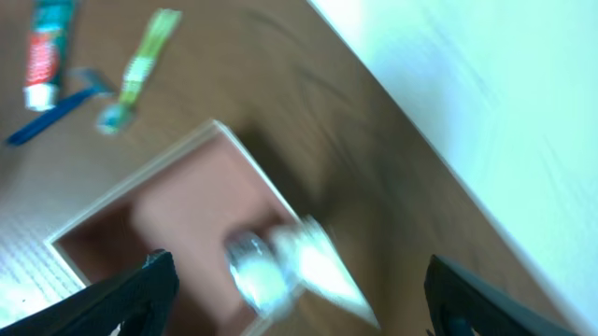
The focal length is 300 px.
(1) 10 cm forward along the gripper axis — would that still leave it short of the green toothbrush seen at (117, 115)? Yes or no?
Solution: yes
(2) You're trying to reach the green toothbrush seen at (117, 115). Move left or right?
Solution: left
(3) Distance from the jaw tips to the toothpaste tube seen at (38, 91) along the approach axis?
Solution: 268 mm
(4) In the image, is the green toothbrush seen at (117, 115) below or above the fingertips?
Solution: above
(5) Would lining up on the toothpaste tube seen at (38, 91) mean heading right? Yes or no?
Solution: no
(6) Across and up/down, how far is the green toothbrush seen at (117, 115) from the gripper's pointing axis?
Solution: 225 mm to the left; 26 mm down
